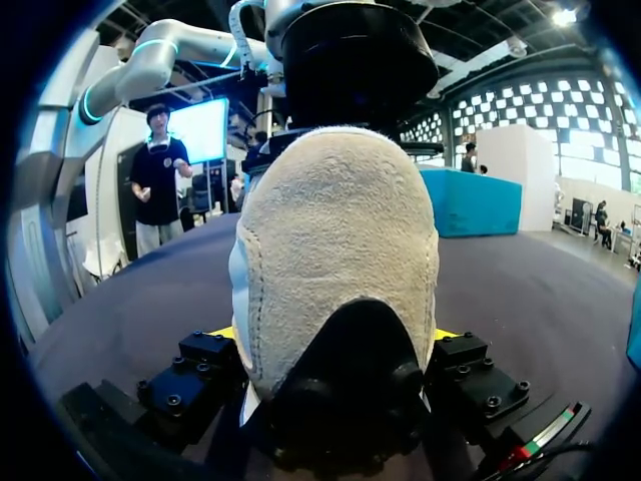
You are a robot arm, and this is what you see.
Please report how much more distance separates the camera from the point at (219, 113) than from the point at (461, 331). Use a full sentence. From the camera, the point at (219, 113) is more distant than the point at (461, 331) by 1.37 m.
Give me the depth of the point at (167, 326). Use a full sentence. The scene depth at the point at (167, 326) is 0.14 m.
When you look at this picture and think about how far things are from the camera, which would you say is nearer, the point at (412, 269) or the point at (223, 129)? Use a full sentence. Between the point at (412, 269) and the point at (223, 129), the one that comes first in depth is the point at (412, 269).
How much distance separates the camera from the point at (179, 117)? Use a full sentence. In this image, the depth of the point at (179, 117) is roughly 1.41 m.
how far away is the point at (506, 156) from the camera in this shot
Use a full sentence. From where the picture was taken, the point at (506, 156) is about 3.56 m away.
